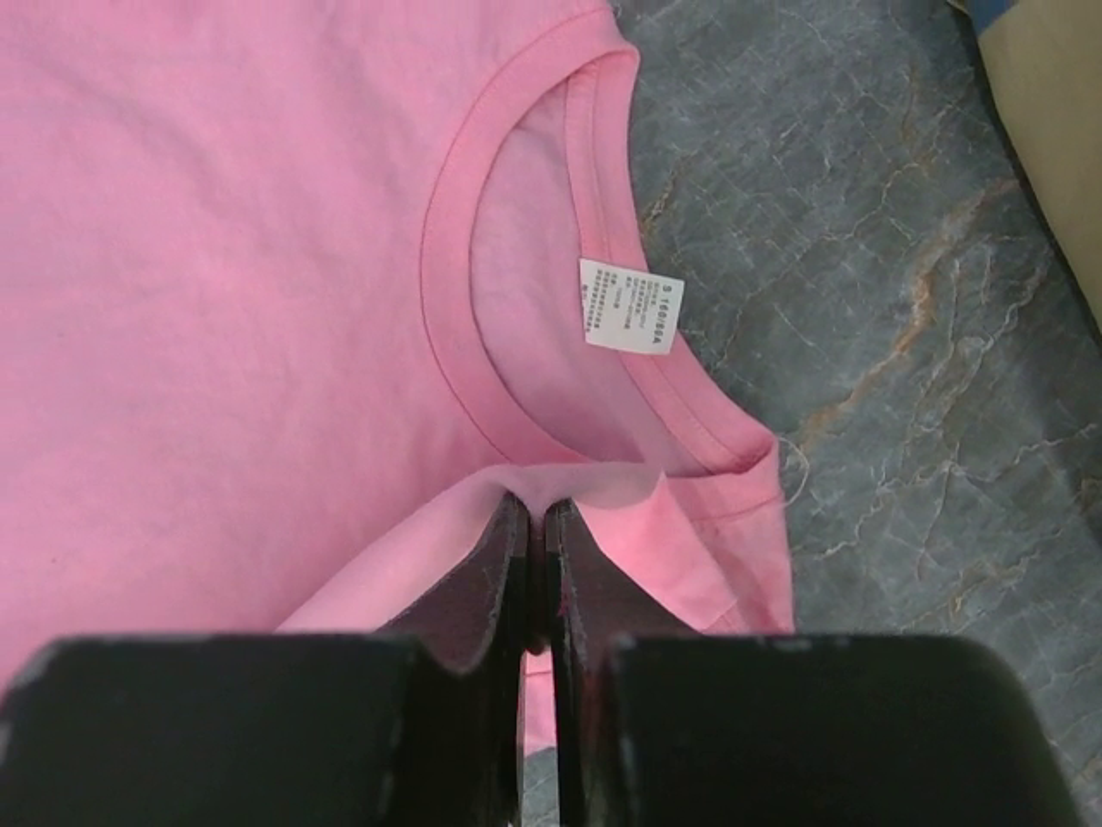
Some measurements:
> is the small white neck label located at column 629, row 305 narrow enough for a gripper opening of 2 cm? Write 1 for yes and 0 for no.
0
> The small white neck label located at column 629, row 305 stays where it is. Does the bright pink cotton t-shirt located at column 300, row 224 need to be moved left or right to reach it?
right
